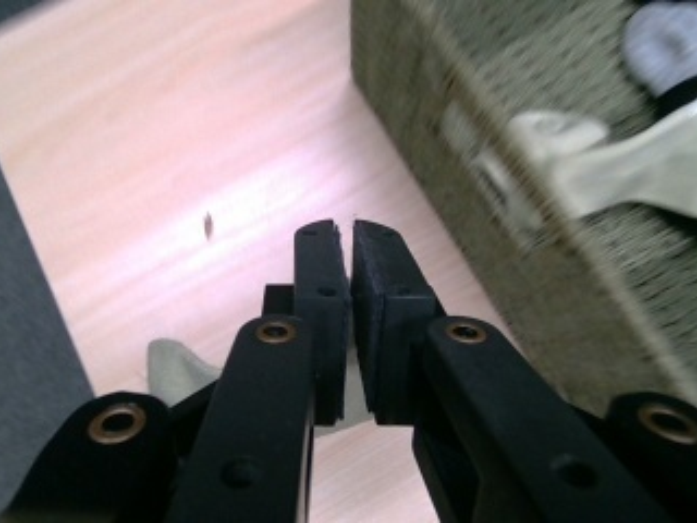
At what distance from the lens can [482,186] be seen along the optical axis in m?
0.23

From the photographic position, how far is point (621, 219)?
304 mm

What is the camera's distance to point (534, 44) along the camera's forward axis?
32.9 cm

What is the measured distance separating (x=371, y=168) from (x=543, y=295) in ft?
0.45

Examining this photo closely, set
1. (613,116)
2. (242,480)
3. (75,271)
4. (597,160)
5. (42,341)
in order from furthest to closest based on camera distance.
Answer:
1. (42,341)
2. (613,116)
3. (75,271)
4. (597,160)
5. (242,480)

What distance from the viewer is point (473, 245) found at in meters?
0.28

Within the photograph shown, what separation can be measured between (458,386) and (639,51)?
0.34m

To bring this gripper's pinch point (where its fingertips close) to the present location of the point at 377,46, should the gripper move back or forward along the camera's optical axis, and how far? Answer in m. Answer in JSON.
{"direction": "forward", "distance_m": 0.148}

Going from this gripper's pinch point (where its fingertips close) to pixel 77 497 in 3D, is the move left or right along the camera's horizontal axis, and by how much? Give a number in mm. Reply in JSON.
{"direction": "left", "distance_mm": 30}

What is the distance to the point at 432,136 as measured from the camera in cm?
25.8

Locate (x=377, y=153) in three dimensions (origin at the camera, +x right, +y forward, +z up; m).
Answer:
(0.019, 0.318, 0.072)

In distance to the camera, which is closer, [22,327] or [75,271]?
[75,271]

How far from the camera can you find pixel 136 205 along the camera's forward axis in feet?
1.01

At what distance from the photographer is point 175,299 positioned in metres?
0.30

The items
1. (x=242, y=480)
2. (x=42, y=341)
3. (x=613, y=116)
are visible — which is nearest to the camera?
(x=242, y=480)

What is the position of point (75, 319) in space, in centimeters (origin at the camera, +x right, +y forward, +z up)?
(-17.7, 29.2, -3.7)

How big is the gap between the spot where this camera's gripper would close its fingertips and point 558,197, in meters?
0.11

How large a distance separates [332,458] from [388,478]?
3.4 cm

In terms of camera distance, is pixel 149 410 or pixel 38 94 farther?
pixel 38 94

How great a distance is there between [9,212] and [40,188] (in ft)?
2.69

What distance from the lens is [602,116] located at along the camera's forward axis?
31.9 centimetres

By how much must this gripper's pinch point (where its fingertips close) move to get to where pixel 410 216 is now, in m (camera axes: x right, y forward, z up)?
(0.038, 0.197, 0.031)

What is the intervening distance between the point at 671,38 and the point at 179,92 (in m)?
0.32

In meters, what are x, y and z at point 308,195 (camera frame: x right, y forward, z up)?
(-0.027, 0.311, 0.044)

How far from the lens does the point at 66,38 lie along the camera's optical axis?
33.5 centimetres

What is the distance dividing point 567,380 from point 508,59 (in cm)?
21.0

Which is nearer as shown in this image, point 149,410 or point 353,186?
point 149,410
